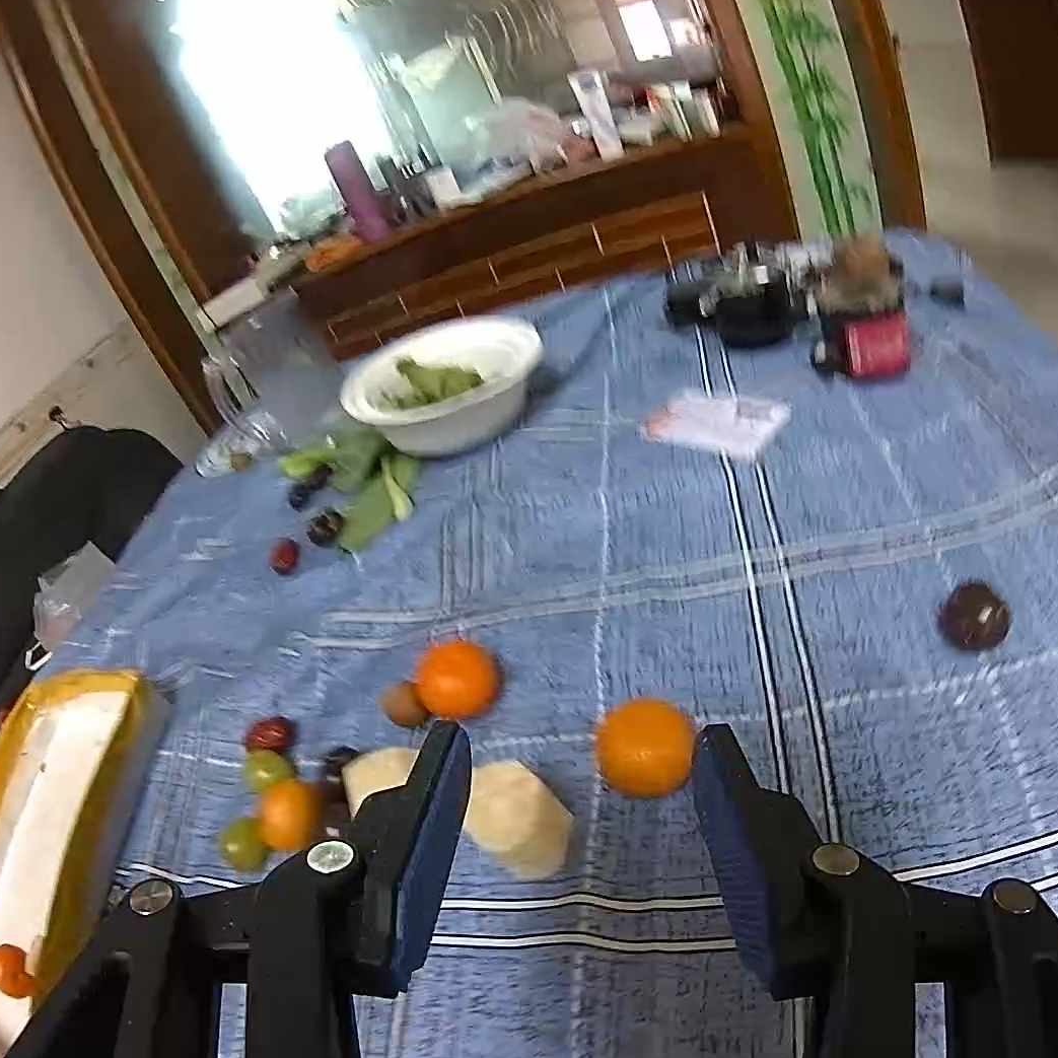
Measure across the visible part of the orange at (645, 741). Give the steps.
True size ≈ 3.6 cm
Endpoints: (645, 697), (645, 798)
Size in pixels = 798 − 697 = 101 px
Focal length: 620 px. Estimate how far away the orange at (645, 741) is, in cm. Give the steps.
Distance from the camera = focal length × true size ÷ size in pixels = 620 × 3.6 ÷ 101 = 22.1 cm
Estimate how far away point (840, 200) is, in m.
0.99
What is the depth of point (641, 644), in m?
0.27
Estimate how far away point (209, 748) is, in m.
0.29
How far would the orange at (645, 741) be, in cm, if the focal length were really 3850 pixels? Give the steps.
Distance from the camera = focal length × true size ÷ size in pixels = 3850 × 3.6 ÷ 101 = 137.2 cm
